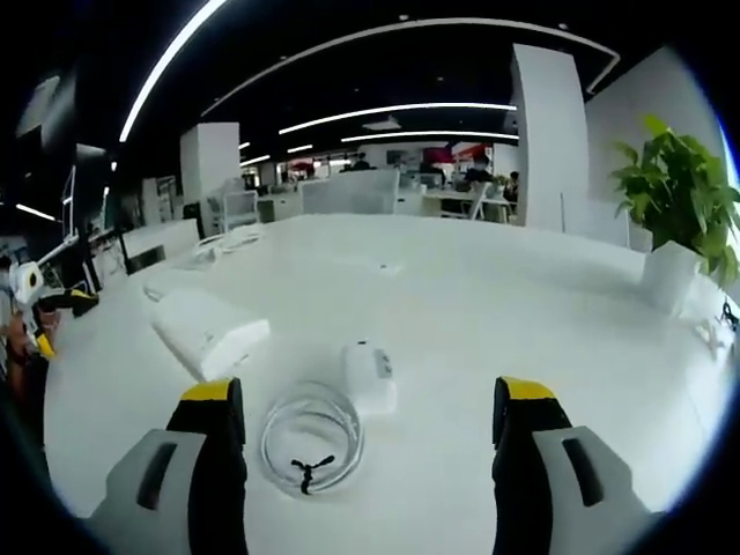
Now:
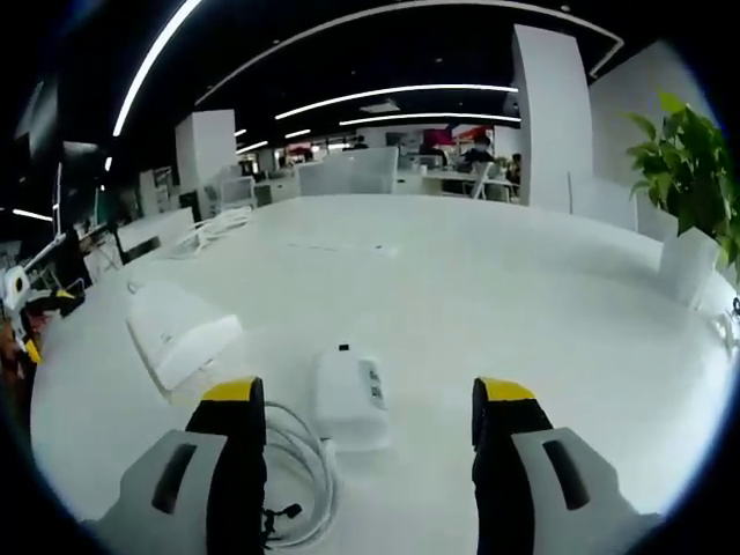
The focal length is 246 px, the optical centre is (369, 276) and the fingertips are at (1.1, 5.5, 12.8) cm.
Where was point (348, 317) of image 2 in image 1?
[362, 321]
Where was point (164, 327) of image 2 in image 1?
[201, 328]
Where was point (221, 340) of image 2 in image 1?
[253, 340]
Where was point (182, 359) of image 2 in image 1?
[221, 355]
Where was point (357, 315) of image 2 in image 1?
[370, 320]
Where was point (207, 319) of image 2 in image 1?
[239, 322]
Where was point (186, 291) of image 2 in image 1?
[216, 299]
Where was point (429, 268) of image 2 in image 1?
[431, 284]
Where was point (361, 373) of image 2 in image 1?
[376, 358]
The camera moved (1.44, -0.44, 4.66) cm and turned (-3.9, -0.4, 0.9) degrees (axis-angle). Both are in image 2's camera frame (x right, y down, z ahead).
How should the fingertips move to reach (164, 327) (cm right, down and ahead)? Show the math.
Match in image 1: (201, 328)
Lens distortion: too large to triangulate
Depth by eye: about 15.5 cm
Right of the camera: about -17.9 cm
Down from the camera: about 4.5 cm
Offset = (right, down, depth) - fingertips = (-17.9, 4.5, 15.5) - (1.1, 5.5, 12.8) = (-19.0, -1.0, 2.7) cm
Between the fingers? no
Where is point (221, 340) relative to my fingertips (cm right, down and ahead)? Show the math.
Match in image 1: (253, 340)
Lens distortion: too large to triangulate
Depth by eye: about 17.4 cm
Right of the camera: about -12.4 cm
Down from the camera: about 5.4 cm
Offset = (right, down, depth) - fingertips = (-12.4, 5.4, 17.4) - (1.1, 5.5, 12.8) = (-13.5, -0.1, 4.6) cm
Between the fingers? no
